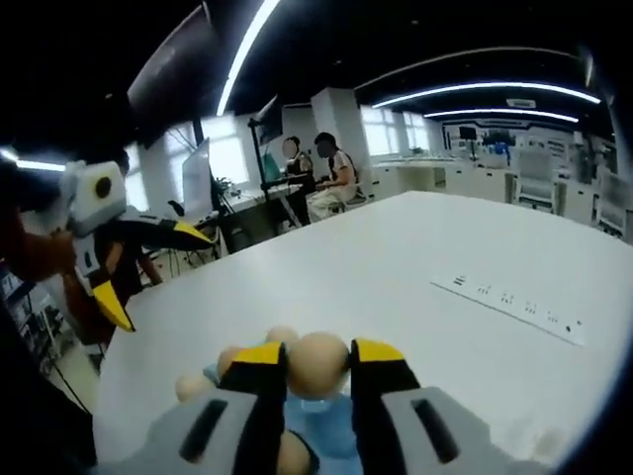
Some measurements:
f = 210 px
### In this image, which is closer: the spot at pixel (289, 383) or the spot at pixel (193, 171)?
The spot at pixel (289, 383)

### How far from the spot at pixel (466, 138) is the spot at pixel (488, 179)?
3322 millimetres

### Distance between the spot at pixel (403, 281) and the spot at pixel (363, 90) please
5148 millimetres

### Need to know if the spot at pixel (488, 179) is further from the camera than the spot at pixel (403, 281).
Yes

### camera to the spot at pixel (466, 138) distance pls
3612 millimetres

